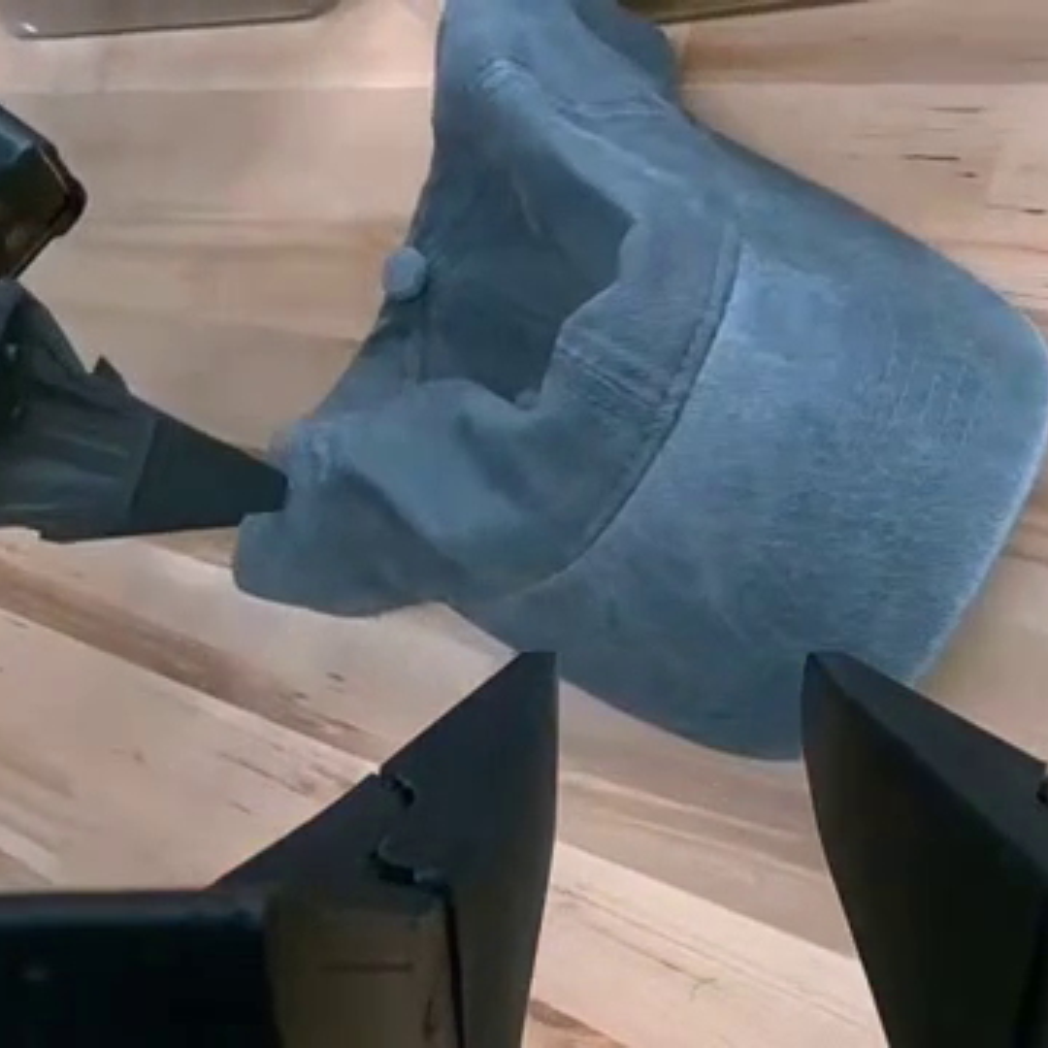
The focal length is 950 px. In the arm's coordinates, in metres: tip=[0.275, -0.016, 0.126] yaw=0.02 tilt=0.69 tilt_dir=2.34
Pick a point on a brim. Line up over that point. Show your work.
Brim: at (825, 438)
Where the gripper would land: (940, 668)
Error right in the picture ≈ -0.010 m
Error up in the picture ≈ 0.049 m
Picture right, in the arm's axes = (cos(yaw), sin(yaw)) = (cos(0.02), sin(0.02)) = (1.000, 0.020)
Picture up, in the arm's axes = (-sin(yaw), cos(yaw)) = (-0.020, 1.000)
Move = error right · picture right + error up · picture up = -0.010 · (1.000, 0.020) + 0.049 · (-0.020, 1.000) = (-0.011, 0.049) m
Goal = tip + move = (0.275, -0.016) + (-0.011, 0.049) = (0.264, 0.033) m
Distance to move = √((-0.011)² + 0.049²) = 0.050 m
Lined up already (within 0.02 m)? 0.050 ≥ 0.02, so no
